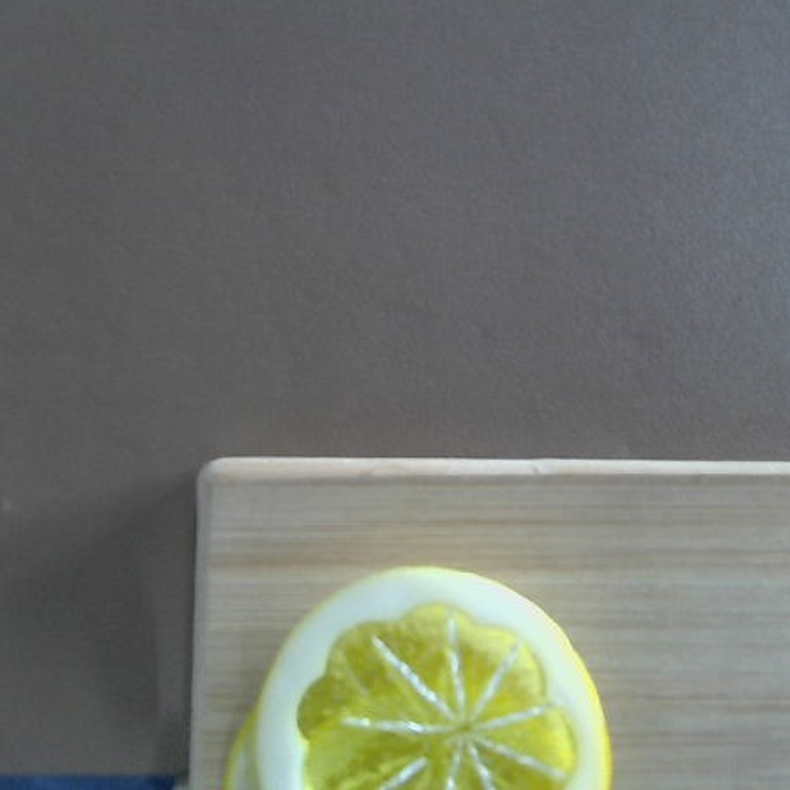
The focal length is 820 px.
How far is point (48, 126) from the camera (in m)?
0.18
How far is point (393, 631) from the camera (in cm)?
13.7
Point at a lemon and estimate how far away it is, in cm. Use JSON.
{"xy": [426, 679], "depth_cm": 13.6}
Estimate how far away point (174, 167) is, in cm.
17.8
